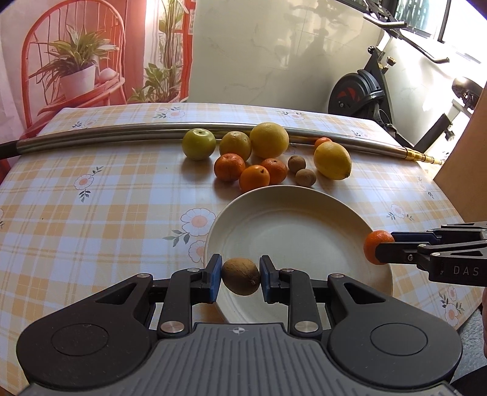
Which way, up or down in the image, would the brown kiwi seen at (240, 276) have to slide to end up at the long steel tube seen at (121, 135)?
Up.
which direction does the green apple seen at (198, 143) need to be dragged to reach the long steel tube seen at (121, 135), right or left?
Left.
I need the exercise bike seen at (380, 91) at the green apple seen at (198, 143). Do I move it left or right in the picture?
Left.
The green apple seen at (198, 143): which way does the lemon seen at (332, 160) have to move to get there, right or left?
Left.
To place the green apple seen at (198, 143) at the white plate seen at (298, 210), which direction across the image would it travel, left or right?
Right.
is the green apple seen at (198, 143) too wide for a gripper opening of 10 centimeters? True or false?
False.
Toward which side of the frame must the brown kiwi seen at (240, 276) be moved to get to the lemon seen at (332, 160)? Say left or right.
Right.
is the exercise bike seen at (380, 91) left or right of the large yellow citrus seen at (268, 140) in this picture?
Right.
